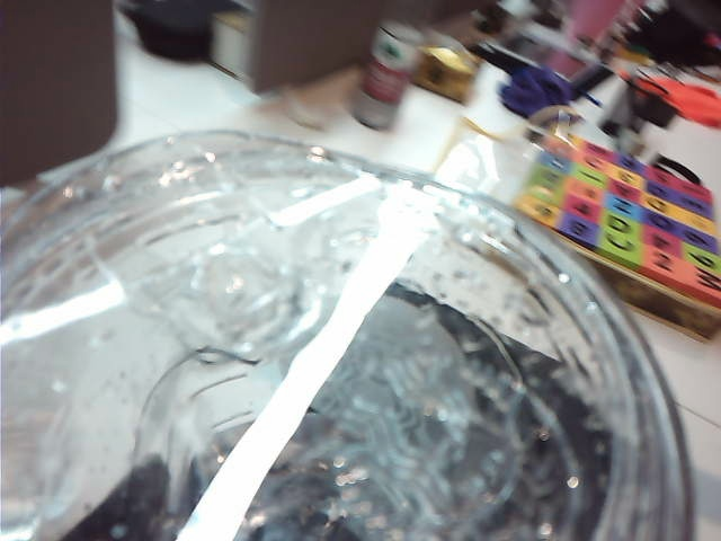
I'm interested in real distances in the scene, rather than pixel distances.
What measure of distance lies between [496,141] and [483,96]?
0.21m

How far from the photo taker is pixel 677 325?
1.947 feet

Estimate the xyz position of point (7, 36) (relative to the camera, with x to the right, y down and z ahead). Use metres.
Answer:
(-0.279, -0.181, 0.390)

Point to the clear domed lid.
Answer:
(338, 338)

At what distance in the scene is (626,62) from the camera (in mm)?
1486

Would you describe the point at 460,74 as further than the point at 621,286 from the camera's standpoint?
Yes

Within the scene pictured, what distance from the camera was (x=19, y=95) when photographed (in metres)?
0.43

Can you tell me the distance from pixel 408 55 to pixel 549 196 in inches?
11.10

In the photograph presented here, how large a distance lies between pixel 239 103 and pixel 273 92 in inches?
2.44

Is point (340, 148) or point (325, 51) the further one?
point (325, 51)

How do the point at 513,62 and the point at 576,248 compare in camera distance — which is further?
the point at 513,62

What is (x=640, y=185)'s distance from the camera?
73.1 cm

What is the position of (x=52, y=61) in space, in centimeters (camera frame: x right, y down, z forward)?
(-27.0, -17.9, 43.6)

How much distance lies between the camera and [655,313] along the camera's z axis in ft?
1.96

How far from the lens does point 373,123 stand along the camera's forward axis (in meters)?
0.79

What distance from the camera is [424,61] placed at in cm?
95.7

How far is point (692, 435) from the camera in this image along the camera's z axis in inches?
18.64

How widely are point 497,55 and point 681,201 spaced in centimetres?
63.3
